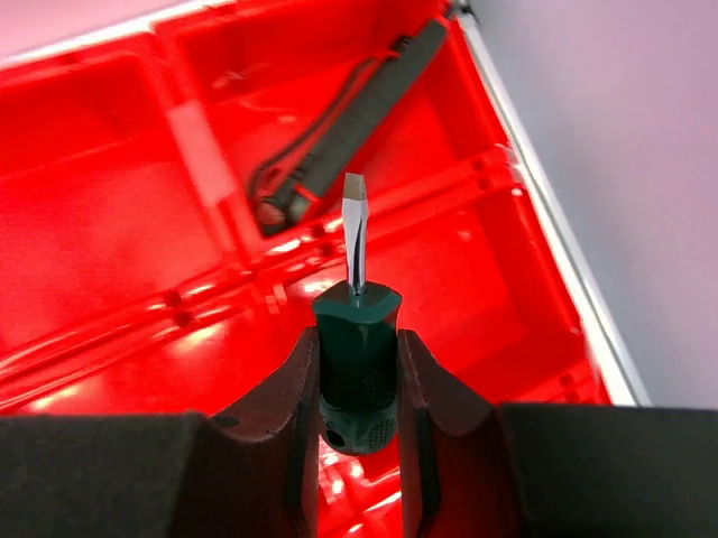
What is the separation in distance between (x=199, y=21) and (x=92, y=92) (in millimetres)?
60

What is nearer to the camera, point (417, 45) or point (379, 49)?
point (417, 45)

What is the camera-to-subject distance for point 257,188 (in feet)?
0.846

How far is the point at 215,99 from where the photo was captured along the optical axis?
0.862 ft

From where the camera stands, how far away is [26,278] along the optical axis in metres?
0.240

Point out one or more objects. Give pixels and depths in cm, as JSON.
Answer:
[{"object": "red tray", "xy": [101, 235], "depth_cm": 25.0}, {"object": "green screwdriver", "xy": [356, 331], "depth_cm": 12.0}]

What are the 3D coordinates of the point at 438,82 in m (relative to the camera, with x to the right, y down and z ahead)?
(0.048, -0.123, 0.285)

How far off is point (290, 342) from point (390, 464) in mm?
77

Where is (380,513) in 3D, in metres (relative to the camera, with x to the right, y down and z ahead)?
(0.008, 0.112, 0.204)

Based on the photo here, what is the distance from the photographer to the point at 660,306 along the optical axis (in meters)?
0.310

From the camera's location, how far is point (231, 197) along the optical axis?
20.0cm

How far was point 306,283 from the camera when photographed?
0.688ft

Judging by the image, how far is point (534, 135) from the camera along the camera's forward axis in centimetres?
34.3

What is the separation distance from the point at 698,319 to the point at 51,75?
1.286 feet

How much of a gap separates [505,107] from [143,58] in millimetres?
258

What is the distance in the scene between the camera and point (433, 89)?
0.958 feet

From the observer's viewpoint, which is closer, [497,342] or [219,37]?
[219,37]
